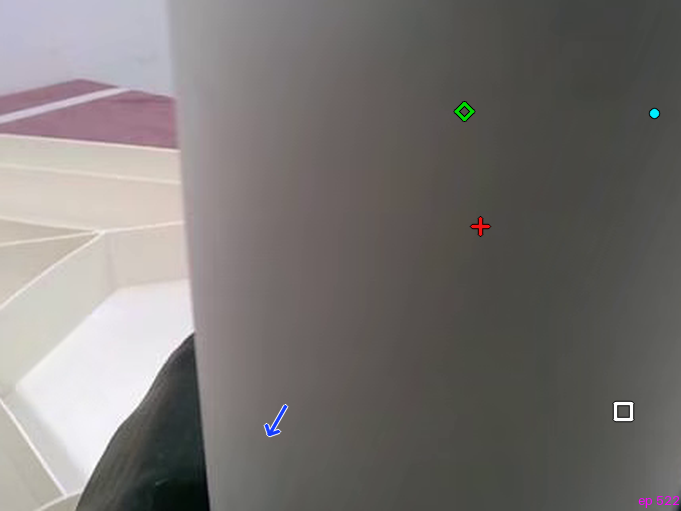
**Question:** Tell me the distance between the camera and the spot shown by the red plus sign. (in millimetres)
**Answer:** ~52 millimeters

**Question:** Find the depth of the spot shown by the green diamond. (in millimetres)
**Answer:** ~49 millimeters

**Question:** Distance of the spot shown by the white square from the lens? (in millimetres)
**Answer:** ~58 millimeters

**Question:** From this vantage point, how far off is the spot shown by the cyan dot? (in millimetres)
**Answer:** ~48 millimeters

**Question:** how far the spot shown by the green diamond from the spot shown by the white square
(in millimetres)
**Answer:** ~31 millimeters

